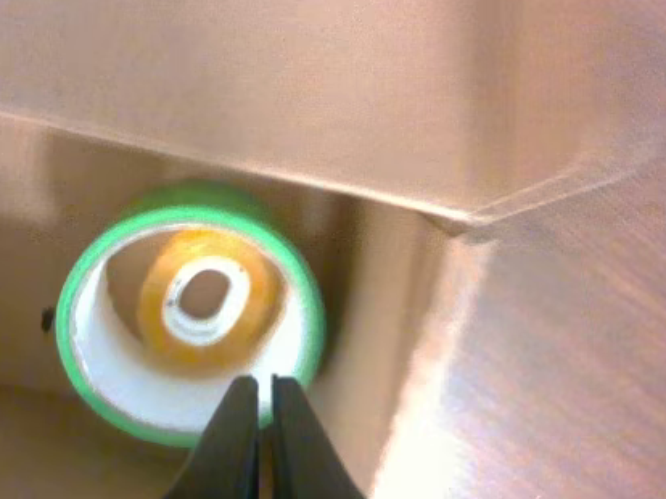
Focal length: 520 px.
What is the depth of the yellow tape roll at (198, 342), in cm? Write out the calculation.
Real size ≈ 5.6 cm
Edge pixels: (148, 272), (264, 330)
Size in the image = sqrt((264 - 148)^2 + (330 - 272)^2) = 130 px
Depth = focal length * real size / size in the image = 520 * 5.6 / 130 = 22.4 cm
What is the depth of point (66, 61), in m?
0.117
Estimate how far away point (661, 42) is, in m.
0.222
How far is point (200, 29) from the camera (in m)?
0.125
